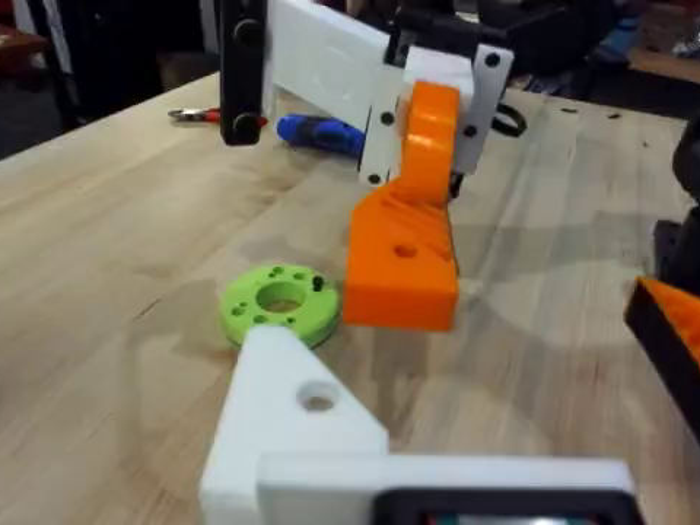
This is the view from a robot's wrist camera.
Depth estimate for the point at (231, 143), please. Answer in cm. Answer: approx. 40.1 centimetres
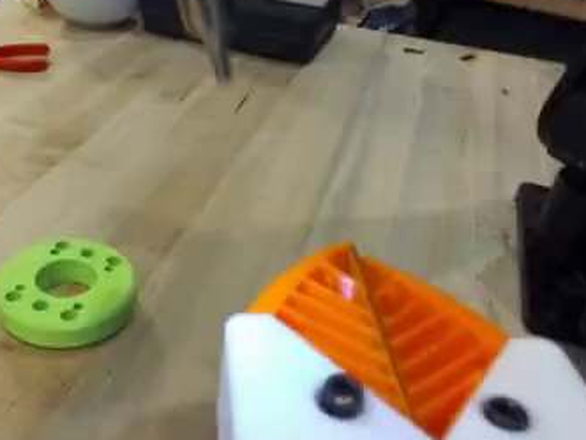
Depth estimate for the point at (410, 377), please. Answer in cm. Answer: approx. 12.9 centimetres
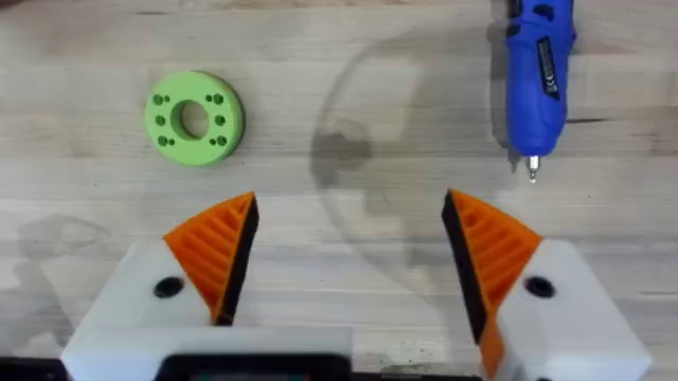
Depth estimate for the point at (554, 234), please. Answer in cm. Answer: approx. 38.2 centimetres
